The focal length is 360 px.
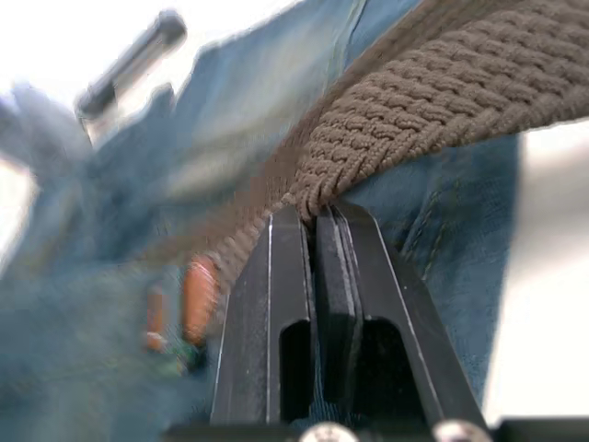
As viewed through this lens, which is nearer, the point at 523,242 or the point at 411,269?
the point at 411,269

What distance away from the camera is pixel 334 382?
62 mm

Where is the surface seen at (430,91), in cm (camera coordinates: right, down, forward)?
(2.8, -2.5, 7.2)

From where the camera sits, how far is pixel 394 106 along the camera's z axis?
7.5cm

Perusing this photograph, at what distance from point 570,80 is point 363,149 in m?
0.040

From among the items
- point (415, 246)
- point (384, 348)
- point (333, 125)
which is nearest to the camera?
point (384, 348)

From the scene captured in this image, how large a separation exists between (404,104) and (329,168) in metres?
0.020

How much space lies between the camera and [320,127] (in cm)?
8.7

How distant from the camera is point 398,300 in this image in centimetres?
6.2

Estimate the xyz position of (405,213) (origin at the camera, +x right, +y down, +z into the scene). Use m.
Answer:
(0.034, -0.001, 0.109)

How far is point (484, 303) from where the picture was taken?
97 millimetres

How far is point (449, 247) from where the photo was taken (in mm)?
104

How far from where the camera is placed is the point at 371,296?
6.2 centimetres

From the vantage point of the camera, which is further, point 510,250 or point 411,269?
point 510,250

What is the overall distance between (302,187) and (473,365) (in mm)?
65

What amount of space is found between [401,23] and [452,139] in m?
0.060

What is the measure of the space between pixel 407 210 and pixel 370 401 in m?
0.064

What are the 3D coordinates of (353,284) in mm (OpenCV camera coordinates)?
(11, 12, 63)

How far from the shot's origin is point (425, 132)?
69mm

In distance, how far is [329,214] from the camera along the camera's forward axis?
76mm

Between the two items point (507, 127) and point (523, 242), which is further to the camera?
point (523, 242)

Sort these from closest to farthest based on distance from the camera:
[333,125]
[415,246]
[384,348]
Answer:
[384,348]
[333,125]
[415,246]

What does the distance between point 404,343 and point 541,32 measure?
0.064m
